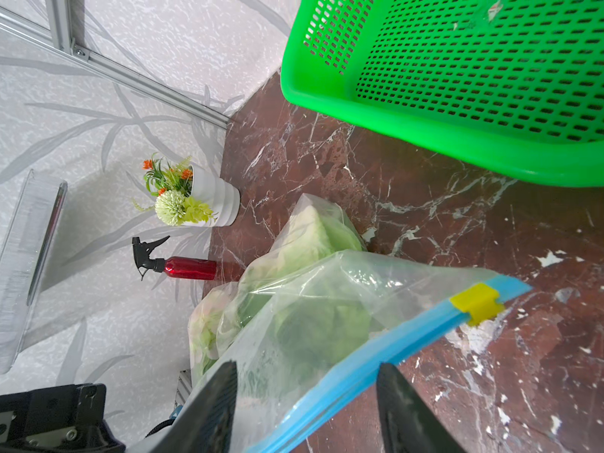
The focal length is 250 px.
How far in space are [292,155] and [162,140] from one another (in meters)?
0.488

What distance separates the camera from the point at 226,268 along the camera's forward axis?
1.991 feet

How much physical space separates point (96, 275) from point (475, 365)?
0.779 meters

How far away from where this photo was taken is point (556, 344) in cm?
16.7

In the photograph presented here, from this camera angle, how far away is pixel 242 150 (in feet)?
2.161

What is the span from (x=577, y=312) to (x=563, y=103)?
0.450 ft

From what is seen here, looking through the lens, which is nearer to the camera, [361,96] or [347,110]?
[347,110]

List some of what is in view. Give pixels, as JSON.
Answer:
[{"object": "yellow slider", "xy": [477, 299]}]

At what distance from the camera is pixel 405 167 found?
0.280 meters

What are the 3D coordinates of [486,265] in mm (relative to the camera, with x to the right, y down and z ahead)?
(151, 30, 206)

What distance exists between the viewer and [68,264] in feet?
1.977

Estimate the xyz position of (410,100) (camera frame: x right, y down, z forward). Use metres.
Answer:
(0.122, -0.131, 0.283)

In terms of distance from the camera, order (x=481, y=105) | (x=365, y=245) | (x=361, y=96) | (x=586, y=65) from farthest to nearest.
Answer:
(x=361, y=96) → (x=365, y=245) → (x=481, y=105) → (x=586, y=65)

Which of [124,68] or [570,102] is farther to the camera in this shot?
[124,68]

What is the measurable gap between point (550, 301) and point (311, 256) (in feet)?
0.609

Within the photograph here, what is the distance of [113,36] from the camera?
22.88 inches

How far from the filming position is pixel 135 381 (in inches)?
26.25

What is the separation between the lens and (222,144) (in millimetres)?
852
